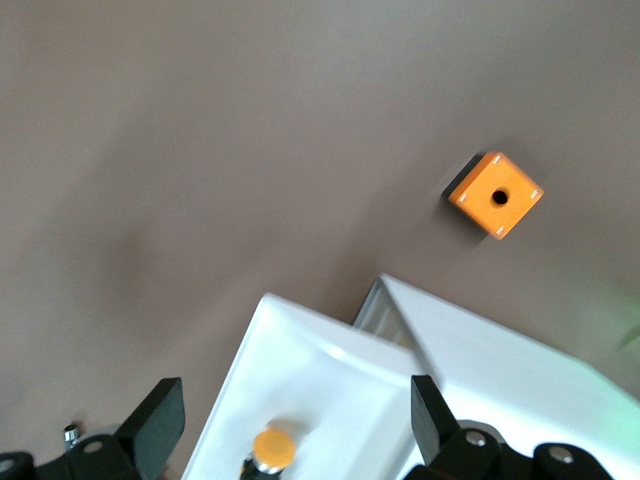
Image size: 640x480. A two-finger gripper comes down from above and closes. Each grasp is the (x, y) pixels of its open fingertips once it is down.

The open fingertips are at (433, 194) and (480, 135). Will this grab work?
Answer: No

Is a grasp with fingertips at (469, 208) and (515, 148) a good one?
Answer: No

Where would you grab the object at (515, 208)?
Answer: [[458, 216], [485, 148]]

